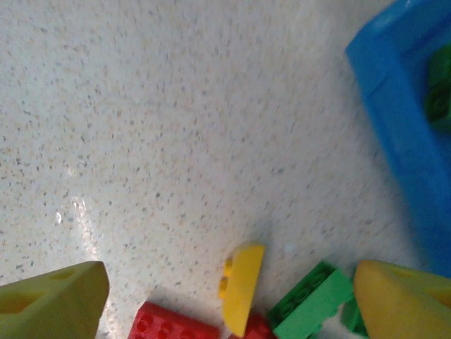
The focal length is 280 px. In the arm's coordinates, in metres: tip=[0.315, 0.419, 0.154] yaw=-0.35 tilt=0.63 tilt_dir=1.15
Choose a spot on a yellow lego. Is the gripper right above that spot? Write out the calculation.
Yellow lego: pixel (240, 285)
Spot straight below the gripper: (221, 243)
Offset right in the image: about 0.013 m
Offset up in the image: about -0.026 m
Image right, in the arm's axes = (cos(yaw), sin(yaw)) = (cos(-0.35), sin(-0.35)) = (0.939, -0.343)
Image up, in the arm's axes = (-sin(yaw), cos(yaw)) = (0.343, 0.939)
Move = offset right * image right + offset up * image up = 0.013 * (0.939, -0.343) + (-0.026) * (0.343, 0.939) = (0.003, -0.029) m
Goal = tip + move = (0.315, 0.419) + (0.003, -0.029) = (0.318, 0.390) m
Length of the move = sqrt(0.003^2 + (-0.029)^2) = 0.029 m
Lined up (within 0.02 m)? 0.029 >= 0.02, so no
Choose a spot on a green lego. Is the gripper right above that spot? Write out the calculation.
Green lego: pixel (311, 301)
Spot straight below the gripper: (221, 243)
Offset right in the image: about 0.062 m
Offset up in the image: about -0.038 m
Image right, in the arm's axes = (cos(yaw), sin(yaw)) = (cos(-0.35), sin(-0.35)) = (0.939, -0.343)
Image up, in the arm's axes = (-sin(yaw), cos(yaw)) = (0.343, 0.939)
Move = offset right * image right + offset up * image up = 0.062 * (0.939, -0.343) + (-0.038) * (0.343, 0.939) = (0.045, -0.057) m
Goal = tip + move = (0.315, 0.419) + (0.045, -0.057) = (0.360, 0.362) m
Length of the move = sqrt(0.045^2 + (-0.057)^2) = 0.073 m
Lined up (within 0.02 m)? 0.073 >= 0.02, so no
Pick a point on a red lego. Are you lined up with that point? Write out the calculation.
Red lego: pixel (173, 325)
Spot straight below the gripper: (221, 243)
Offset right in the image: about -0.036 m
Offset up in the image: about -0.057 m
Image right, in the arm's axes = (cos(yaw), sin(yaw)) = (cos(-0.35), sin(-0.35)) = (0.939, -0.343)
Image up, in the arm's axes = (-sin(yaw), cos(yaw)) = (0.343, 0.939)
Move = offset right * image right + offset up * image up = -0.036 * (0.939, -0.343) + (-0.057) * (0.343, 0.939) = (-0.053, -0.041) m
Goal = tip + move = (0.315, 0.419) + (-0.053, -0.041) = (0.262, 0.378) m
Length of the move = sqrt((-0.053)^2 + (-0.041)^2) = 0.067 m
Lined up (within 0.02 m)? 0.067 >= 0.02, so no
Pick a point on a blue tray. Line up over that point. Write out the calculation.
Blue tray: pixel (402, 135)
Spot straight below the gripper: (221, 243)
Offset right in the image: about 0.131 m
Offset up in the image: about 0.079 m
Image right, in the arm's axes = (cos(yaw), sin(yaw)) = (cos(-0.35), sin(-0.35)) = (0.939, -0.343)
Image up, in the arm's axes = (-sin(yaw), cos(yaw)) = (0.343, 0.939)
Move = offset right * image right + offset up * image up = 0.131 * (0.939, -0.343) + 0.079 * (0.343, 0.939) = (0.150, 0.029) m
Goal = tip + move = (0.315, 0.419) + (0.150, 0.029) = (0.465, 0.448) m
Length of the move = sqrt(0.150^2 + 0.029^2) = 0.153 m
Lined up already (within 0.02 m)? 0.153 >= 0.02, so no
